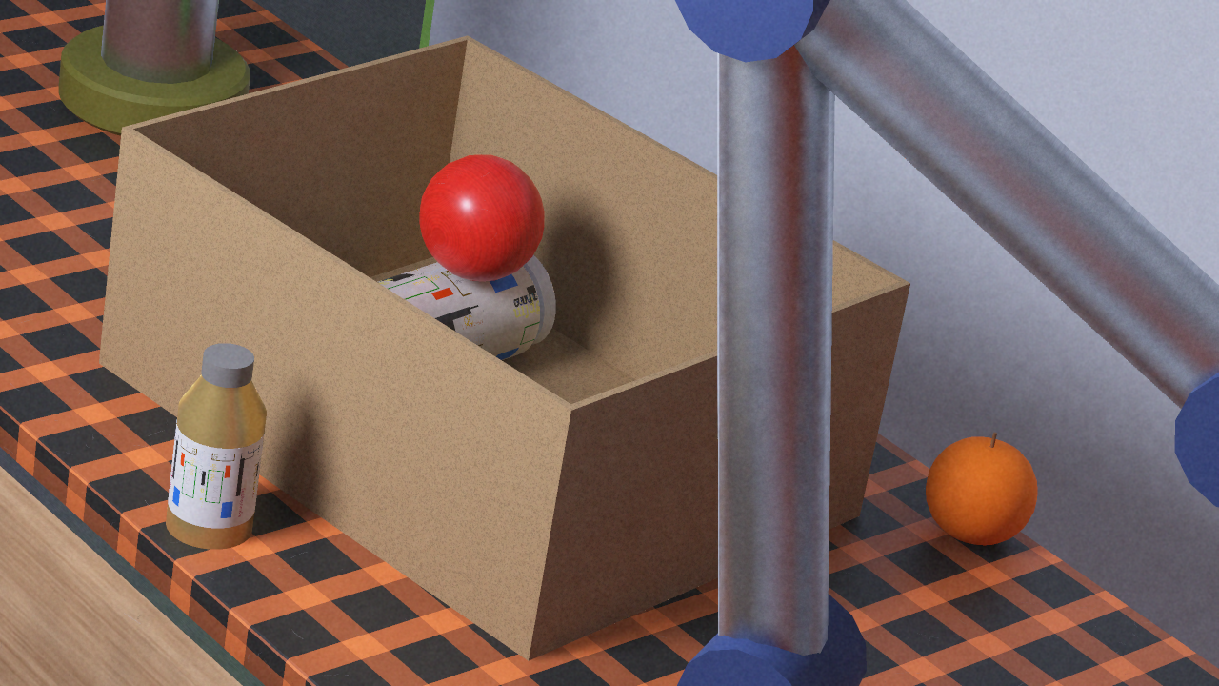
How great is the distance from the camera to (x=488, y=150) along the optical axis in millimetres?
2437

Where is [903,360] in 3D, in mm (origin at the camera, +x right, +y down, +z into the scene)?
(234, 14, 2841)

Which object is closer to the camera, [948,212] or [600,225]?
[600,225]

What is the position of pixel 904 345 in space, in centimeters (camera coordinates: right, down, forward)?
(23.4, 0.2, 283.7)

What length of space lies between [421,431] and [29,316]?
374mm

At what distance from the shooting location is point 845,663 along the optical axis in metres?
1.90

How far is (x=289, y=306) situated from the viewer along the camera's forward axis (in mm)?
2154

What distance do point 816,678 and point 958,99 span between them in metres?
0.34

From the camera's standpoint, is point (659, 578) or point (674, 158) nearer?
point (659, 578)

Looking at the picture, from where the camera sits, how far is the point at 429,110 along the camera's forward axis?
7.965ft

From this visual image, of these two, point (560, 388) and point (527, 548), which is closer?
point (527, 548)

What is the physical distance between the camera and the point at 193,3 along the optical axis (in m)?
2.58

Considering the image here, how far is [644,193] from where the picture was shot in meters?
2.34

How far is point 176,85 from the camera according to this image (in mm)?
2606

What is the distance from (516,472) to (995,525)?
35.7 centimetres

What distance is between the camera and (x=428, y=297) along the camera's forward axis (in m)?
2.29

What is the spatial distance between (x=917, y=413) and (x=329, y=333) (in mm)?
821
